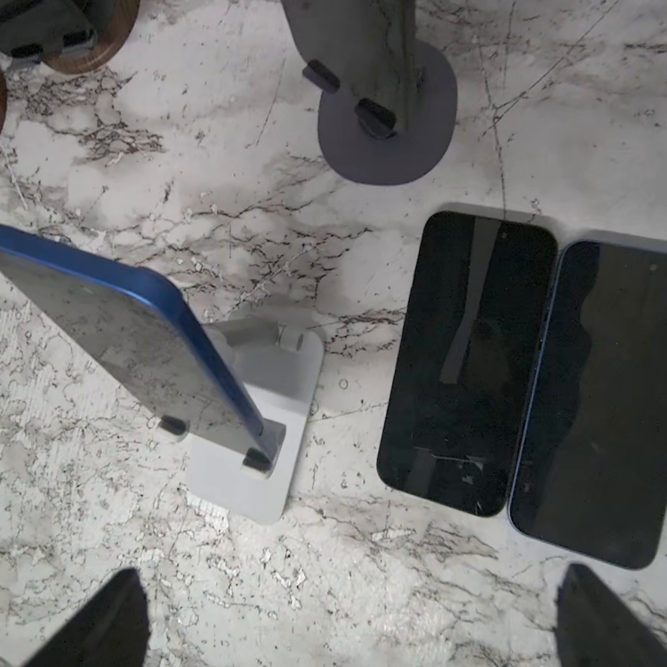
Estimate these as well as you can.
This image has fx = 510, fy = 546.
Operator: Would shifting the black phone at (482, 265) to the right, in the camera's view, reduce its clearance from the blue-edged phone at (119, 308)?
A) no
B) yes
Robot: A
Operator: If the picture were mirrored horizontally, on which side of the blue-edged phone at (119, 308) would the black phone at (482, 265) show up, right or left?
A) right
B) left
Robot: B
